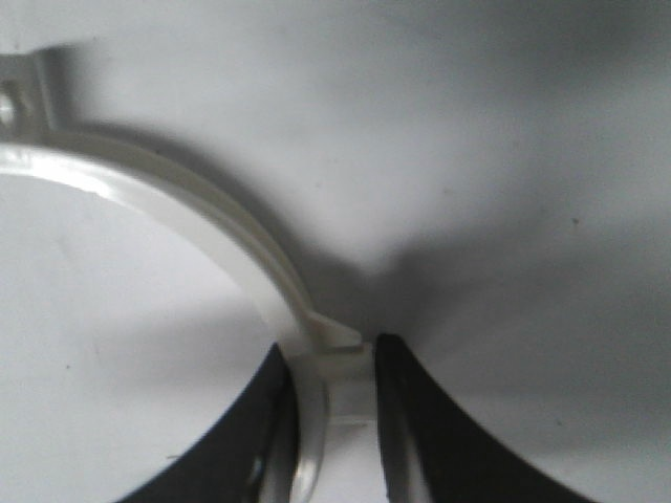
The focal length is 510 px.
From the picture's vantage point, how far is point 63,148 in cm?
10.7

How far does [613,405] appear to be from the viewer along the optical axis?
13.5 cm

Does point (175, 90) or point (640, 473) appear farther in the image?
point (640, 473)

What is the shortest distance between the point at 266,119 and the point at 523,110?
56 mm

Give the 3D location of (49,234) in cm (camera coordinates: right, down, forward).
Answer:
(-6.7, -0.1, 12.4)

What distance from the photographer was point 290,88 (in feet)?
0.370

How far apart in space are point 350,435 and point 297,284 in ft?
0.131

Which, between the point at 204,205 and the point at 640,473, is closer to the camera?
the point at 204,205

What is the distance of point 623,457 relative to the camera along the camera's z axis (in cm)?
14.0

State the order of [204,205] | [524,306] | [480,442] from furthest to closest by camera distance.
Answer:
[524,306]
[204,205]
[480,442]

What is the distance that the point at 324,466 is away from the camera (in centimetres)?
6.8

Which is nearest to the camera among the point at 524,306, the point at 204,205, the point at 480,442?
the point at 480,442

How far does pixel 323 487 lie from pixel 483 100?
86mm

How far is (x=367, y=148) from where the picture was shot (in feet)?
0.382

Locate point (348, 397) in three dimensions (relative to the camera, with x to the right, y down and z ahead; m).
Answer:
(0.003, 0.027, 0.090)

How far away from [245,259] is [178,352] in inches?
1.68

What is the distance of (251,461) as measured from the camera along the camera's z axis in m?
0.070

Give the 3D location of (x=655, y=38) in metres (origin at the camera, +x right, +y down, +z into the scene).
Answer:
(0.068, -0.042, 0.109)

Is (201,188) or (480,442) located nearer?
(480,442)

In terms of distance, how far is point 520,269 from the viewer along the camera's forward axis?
0.125 meters

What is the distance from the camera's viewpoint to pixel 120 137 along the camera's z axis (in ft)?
0.380

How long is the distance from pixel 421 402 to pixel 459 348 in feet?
0.168

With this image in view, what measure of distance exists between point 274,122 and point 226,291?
4.3 centimetres
